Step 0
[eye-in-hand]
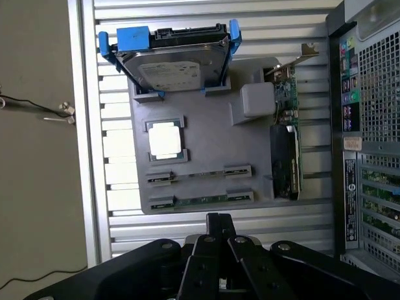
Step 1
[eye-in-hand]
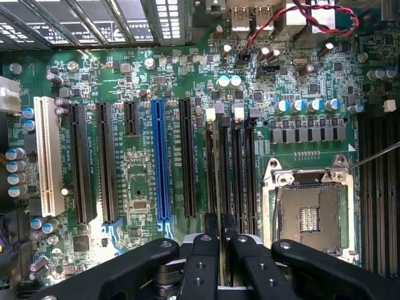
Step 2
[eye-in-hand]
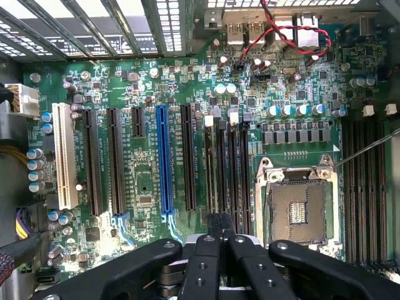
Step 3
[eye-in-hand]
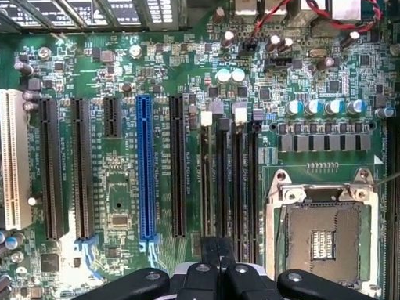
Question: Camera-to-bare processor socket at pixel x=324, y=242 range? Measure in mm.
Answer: Approximately 207 mm.

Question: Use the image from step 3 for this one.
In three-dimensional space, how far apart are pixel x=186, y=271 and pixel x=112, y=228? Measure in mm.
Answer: I'd say 104 mm.

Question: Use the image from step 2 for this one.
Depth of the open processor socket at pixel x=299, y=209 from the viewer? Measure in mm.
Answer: It's about 221 mm away.

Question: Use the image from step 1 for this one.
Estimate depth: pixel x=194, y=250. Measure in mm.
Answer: Roughly 100 mm from the viewpoint.

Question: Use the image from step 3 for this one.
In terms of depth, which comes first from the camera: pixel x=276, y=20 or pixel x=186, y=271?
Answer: Should be pixel x=186, y=271.

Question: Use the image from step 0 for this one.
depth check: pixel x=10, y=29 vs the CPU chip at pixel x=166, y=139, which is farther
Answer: Pixel x=10, y=29, I'd say.

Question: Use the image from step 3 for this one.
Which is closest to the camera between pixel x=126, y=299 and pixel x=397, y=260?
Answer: Pretty sure it's pixel x=126, y=299.

